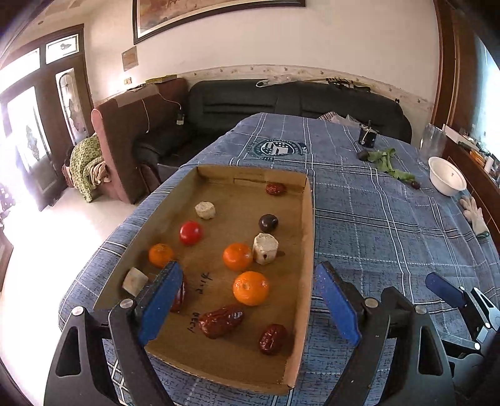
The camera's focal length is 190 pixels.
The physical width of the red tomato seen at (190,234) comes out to 29mm.
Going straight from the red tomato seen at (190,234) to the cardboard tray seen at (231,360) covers 153mm.
